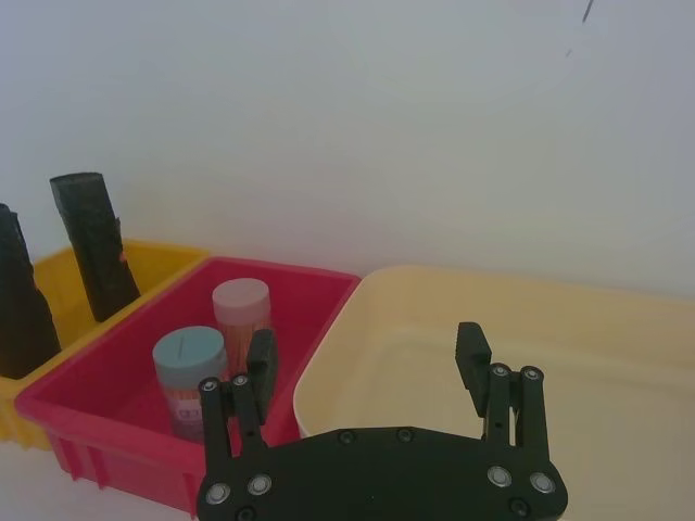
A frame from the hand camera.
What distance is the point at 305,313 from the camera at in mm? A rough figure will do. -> 457 millimetres
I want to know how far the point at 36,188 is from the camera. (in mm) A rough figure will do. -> 582 millimetres
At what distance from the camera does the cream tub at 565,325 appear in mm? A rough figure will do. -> 414 millimetres
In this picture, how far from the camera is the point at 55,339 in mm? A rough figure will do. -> 363 millimetres
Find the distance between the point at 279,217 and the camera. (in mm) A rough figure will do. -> 495 millimetres
